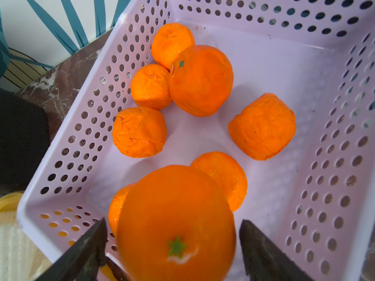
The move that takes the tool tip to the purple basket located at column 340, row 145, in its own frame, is 14.6 cm right, 2.1 cm up and 5.9 cm forward.
